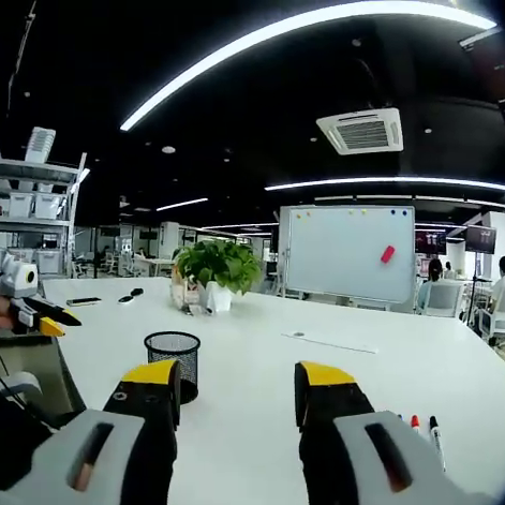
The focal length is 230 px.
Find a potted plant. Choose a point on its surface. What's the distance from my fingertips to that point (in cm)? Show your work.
Where the fingertips would meet: pixel (247, 354), depth ≈ 12.8 cm
Potted plant: pixel (223, 267), depth ≈ 86.5 cm
Ahead = object depth - fingertip depth = 86.5 - 12.8 = 73.7 cm
Right of the fingertips ≈ -3.2 cm
Down from the fingertips ≈ -3.4 cm
Distance = √(ahead² + right² + down²) = √(73.7² + (-3.2)² + (-3.4)²) = 73.8 cm
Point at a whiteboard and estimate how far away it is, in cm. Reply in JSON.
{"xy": [337, 241], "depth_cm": 136.2}
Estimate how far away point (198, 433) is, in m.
0.233
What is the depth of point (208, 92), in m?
1.981
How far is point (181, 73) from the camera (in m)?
1.506
